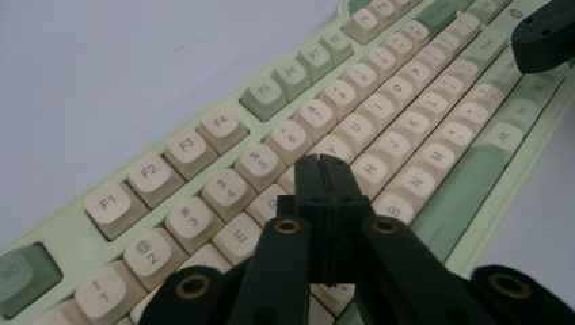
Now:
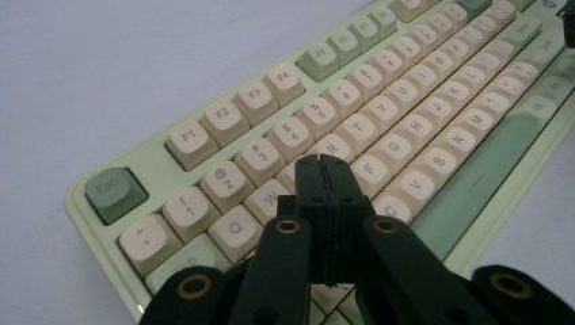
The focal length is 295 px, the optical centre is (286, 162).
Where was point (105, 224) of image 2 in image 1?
[8, 318]
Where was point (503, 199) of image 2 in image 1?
[467, 249]
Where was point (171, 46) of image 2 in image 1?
[116, 80]
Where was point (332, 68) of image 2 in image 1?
[280, 104]
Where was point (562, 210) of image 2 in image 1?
[535, 248]
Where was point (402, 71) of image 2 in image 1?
[356, 102]
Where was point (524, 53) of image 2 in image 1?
[489, 73]
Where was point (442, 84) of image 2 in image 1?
[401, 115]
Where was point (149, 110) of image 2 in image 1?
[88, 156]
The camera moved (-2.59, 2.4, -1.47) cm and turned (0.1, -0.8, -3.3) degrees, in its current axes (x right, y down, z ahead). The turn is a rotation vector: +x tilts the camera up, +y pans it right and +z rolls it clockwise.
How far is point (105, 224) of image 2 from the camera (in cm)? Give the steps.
Same point in image 1: (8, 318)
Lens distortion: small
With the camera's turn undone = (8, 318) rotated by (-0.1, 0.8, 3.3) degrees = (7, 301)
Disparity in x = 7 - 105 = -98 px
Pixels from centre = 7 - 286 = -279 px
Depth = (focal length * move right - pixels from centre * move ahead) / disparity = (295 * (-2.59) - (-279) * (-1.47)) / (-98) = (-764.05 - 410.13) / (-98) = -1174.18 / (-98) = 12.0 cm
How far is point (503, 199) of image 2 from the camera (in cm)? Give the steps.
Same point in image 1: (467, 249)
Lens distortion: small
With the camera's turn undone = (467, 249) rotated by (-0.1, 0.8, 3.3) degrees = (467, 261)
Disparity in y = 261 - 199 = 62 px
Pixels from centre = 261 - 162 = 99 px
Depth = (focal length * move down - pixels from centre * move ahead) / disparity = (295 * 2.4 - 99 * (-1.47)) / 62 = (708 - (-145.53)) / 62 = 853.53 / 62 = 13.8 cm
